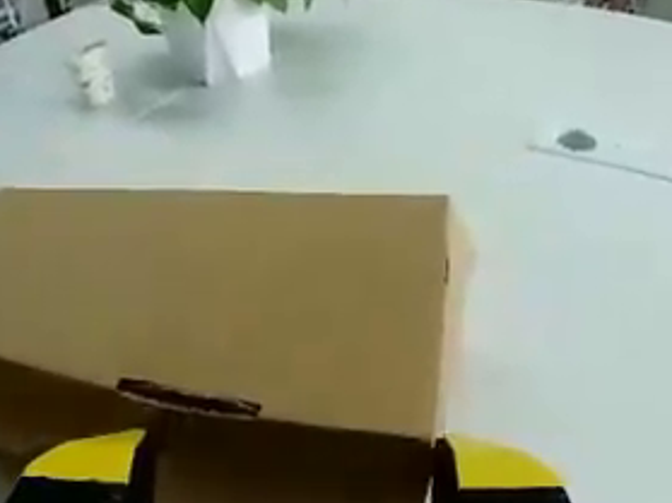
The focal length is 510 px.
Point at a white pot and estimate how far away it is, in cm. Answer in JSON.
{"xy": [239, 39], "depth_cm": 64.9}
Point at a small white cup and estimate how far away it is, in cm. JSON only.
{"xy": [90, 75], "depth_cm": 66.2}
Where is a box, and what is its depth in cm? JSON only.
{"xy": [196, 292], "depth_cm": 16.4}
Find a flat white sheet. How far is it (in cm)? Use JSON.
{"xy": [663, 169], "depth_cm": 36.7}
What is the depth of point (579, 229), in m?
0.329
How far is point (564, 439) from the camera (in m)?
0.206
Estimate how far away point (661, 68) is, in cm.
54.9
